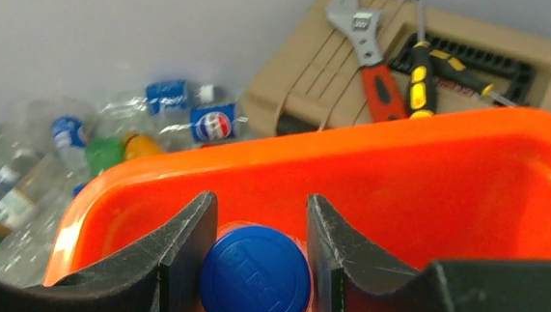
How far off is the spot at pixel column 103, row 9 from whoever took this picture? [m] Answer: 0.629 m.
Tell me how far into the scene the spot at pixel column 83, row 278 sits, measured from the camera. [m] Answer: 0.074 m.
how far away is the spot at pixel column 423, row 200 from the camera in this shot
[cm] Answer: 27.0 cm.
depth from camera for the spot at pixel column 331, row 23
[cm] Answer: 51.5 cm.
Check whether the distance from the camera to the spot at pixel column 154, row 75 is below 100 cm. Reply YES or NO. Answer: YES.
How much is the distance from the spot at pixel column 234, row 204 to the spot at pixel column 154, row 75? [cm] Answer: 53.9 cm.
